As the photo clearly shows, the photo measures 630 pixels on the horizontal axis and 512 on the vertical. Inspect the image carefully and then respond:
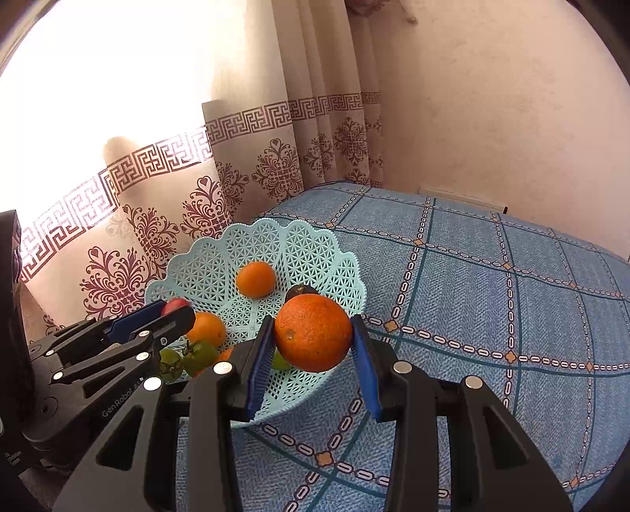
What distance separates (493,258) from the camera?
252mm

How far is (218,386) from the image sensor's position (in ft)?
0.214

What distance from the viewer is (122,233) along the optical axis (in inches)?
8.29

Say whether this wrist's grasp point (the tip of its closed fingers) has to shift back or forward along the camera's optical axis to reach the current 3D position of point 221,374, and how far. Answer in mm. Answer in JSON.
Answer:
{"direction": "back", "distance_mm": 59}

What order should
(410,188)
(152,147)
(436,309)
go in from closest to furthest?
(436,309) < (152,147) < (410,188)

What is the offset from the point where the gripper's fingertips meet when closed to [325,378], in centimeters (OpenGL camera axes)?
(0.6, -3.3, -0.2)

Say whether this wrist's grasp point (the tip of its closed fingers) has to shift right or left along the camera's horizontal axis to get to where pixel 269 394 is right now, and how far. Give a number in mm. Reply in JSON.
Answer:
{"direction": "left", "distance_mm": 35}

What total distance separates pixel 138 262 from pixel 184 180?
12.7 centimetres

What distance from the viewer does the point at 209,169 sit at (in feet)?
0.971

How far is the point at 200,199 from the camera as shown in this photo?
1.012 feet

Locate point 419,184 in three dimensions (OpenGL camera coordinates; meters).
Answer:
(0.464, 0.326, -0.952)

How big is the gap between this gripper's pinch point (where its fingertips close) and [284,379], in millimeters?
80

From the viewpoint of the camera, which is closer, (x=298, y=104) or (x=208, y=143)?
(x=208, y=143)

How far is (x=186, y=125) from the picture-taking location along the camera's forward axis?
0.816 feet

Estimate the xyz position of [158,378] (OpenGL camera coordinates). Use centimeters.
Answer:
(-5.3, -4.1, -6.4)

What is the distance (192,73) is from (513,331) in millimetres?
477

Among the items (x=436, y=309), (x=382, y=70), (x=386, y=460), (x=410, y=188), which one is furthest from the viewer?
(x=410, y=188)

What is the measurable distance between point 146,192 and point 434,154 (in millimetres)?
981

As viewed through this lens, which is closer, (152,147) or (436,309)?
(436,309)

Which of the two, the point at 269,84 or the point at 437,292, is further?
the point at 269,84

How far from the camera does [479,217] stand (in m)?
0.332

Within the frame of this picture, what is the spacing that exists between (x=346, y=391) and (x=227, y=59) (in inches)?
20.71

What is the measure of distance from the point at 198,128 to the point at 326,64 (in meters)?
0.434

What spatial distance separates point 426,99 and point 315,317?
98.5cm

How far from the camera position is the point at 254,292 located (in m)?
0.240

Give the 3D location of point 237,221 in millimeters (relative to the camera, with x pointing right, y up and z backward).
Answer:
(-166, 83, -512)

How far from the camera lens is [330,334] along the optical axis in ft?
0.323
